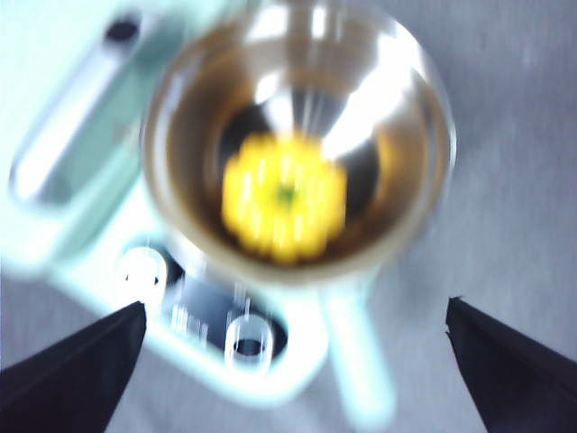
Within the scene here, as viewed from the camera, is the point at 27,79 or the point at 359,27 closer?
the point at 359,27

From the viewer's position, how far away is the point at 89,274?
0.955 ft

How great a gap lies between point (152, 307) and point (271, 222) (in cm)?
12.5

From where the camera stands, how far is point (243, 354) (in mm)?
278

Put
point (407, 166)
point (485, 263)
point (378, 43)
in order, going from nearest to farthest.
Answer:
point (378, 43) → point (407, 166) → point (485, 263)

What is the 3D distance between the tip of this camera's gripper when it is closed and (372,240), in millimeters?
102

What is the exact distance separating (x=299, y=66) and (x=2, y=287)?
0.32m

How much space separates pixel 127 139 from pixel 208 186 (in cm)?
6.9

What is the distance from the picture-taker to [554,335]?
34.6cm

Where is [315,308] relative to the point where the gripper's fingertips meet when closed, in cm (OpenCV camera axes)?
(1.3, 3.7, 16.6)

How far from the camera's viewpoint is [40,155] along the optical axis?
0.718 feet

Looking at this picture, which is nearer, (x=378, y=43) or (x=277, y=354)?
(x=378, y=43)

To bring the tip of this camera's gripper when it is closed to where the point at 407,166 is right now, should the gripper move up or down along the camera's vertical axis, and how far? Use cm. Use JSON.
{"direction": "up", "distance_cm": 5.6}

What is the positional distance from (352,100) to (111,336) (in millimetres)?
168

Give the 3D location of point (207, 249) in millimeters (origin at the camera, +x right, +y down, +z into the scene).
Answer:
(-45, 17, 207)

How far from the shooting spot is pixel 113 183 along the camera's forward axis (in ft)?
0.88

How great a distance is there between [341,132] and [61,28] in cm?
17.9

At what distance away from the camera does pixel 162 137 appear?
202 millimetres

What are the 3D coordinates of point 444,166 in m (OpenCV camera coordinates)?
(0.073, -0.024, 0.201)

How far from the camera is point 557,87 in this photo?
1.117ft

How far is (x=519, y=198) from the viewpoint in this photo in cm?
34.3

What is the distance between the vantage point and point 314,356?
29.1 cm

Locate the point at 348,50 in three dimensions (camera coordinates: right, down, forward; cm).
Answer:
(2.6, -8.2, 20.2)

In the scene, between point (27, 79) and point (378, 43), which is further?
point (27, 79)

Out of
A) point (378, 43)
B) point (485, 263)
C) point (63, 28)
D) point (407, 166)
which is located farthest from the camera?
point (485, 263)

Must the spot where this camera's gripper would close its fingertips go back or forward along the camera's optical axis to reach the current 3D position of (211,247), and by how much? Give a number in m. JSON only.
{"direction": "forward", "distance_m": 0.084}

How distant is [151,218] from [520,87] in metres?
0.31
